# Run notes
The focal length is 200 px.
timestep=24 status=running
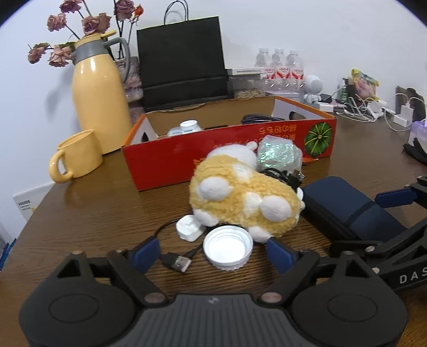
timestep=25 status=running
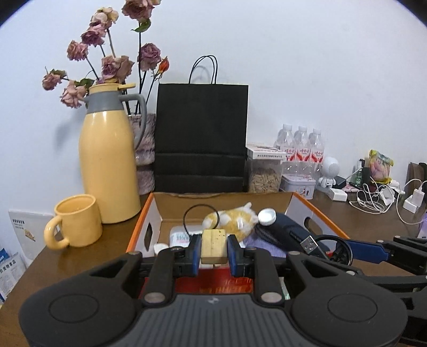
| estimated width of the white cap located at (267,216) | 3 cm |
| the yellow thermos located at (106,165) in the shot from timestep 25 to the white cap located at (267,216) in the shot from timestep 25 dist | 33 cm |
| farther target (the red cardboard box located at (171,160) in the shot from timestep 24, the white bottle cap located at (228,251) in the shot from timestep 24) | the red cardboard box |
